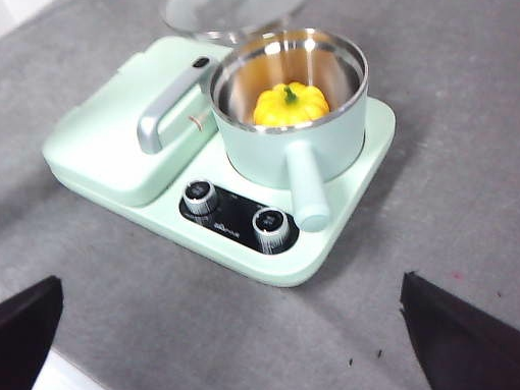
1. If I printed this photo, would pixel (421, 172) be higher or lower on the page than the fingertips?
Higher.
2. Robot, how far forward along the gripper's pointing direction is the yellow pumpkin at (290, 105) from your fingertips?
0.367 meters.
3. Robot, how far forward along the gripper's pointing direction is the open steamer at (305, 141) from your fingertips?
0.301 meters.
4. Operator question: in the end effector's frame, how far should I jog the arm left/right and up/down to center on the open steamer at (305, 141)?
0.067 meters to the right, 0.047 meters down.
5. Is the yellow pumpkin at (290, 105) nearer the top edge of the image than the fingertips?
Yes.
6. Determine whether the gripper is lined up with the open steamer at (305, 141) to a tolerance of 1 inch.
No.
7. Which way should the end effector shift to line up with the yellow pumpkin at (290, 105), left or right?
Right.
